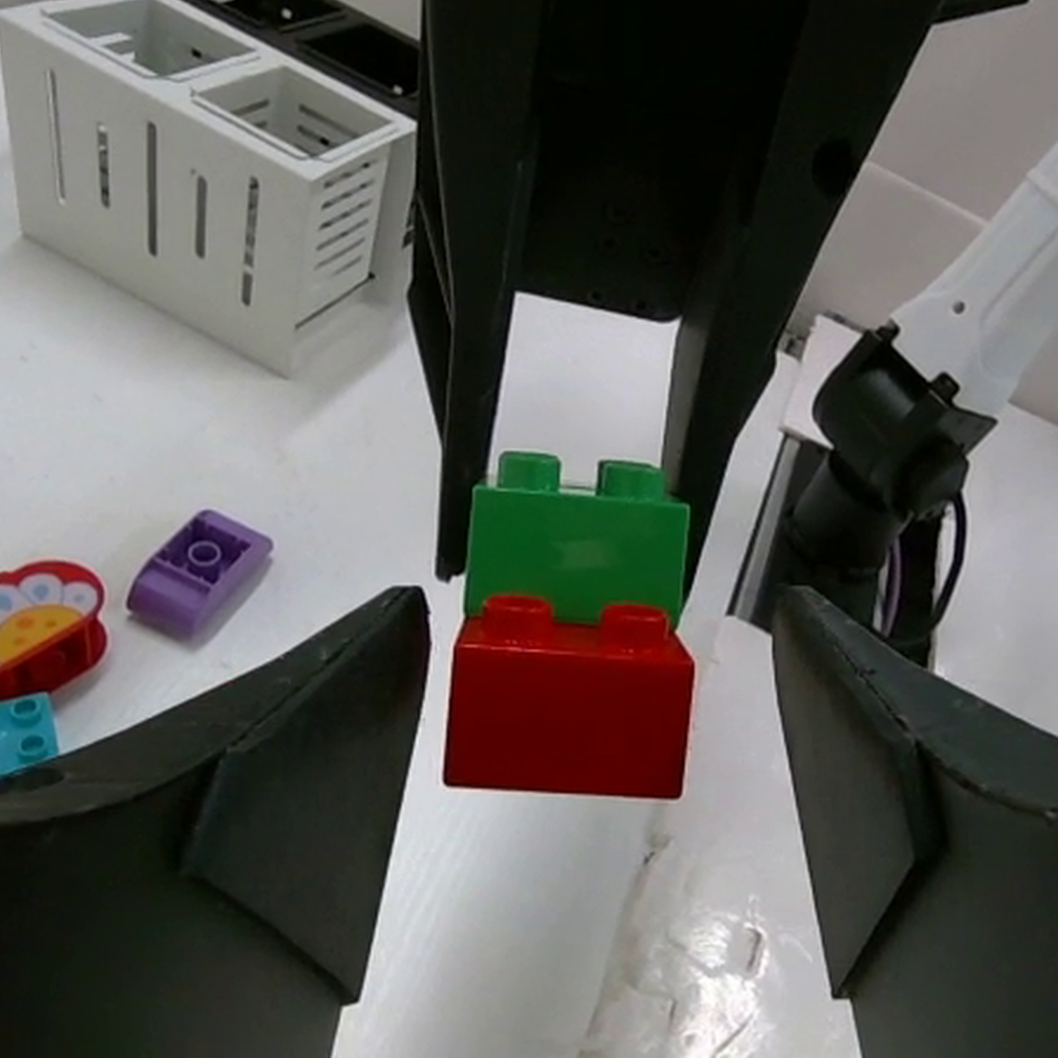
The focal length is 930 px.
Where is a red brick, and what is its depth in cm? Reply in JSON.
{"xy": [570, 700], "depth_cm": 12.2}
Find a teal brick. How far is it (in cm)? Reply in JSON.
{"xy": [3, 740], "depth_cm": 32.6}
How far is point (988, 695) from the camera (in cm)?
54.3
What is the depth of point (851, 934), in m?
0.104
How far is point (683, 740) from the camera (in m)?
0.124
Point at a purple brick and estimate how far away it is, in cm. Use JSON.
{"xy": [201, 575], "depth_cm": 40.5}
